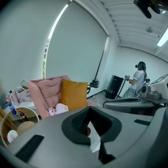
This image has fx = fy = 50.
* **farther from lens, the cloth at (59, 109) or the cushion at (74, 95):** the cushion
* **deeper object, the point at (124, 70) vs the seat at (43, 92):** the point at (124, 70)
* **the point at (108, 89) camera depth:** 209 centimetres
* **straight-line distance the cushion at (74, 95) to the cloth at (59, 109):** 25 centimetres
